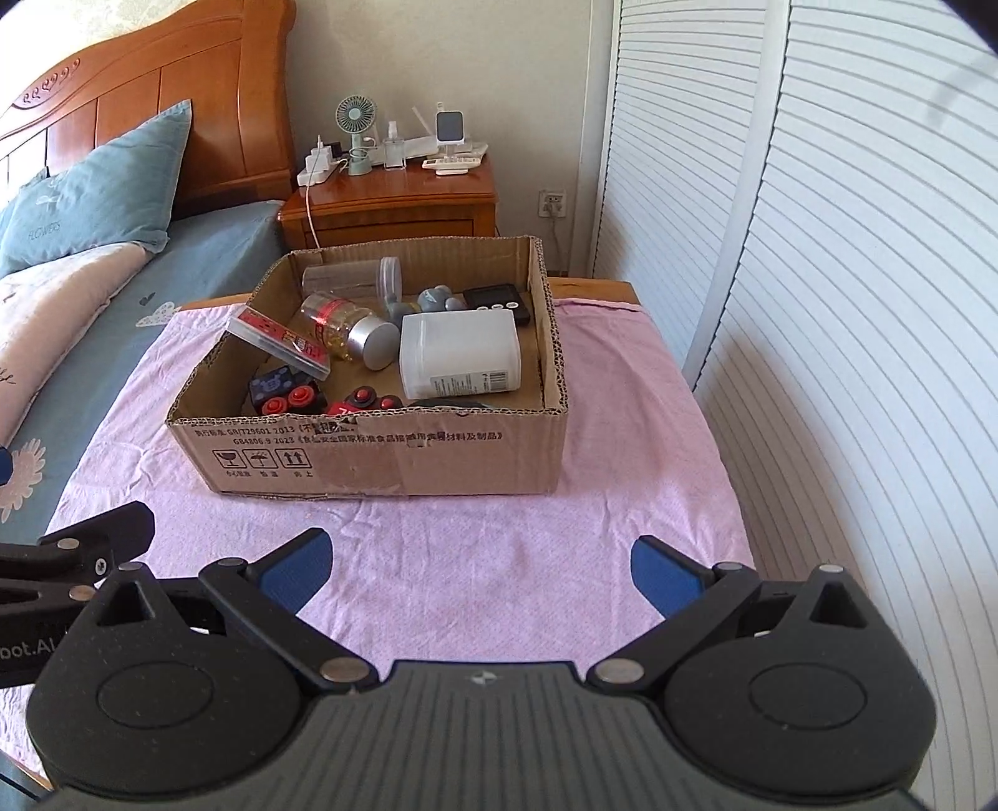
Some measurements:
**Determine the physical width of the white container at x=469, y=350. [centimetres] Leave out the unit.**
8.3

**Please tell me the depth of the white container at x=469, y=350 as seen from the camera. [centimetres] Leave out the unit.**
31.7

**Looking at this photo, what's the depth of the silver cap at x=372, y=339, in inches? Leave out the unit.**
13.4

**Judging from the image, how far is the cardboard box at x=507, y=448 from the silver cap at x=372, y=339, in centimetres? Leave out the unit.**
14.8

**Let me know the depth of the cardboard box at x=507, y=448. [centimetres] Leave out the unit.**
26.4

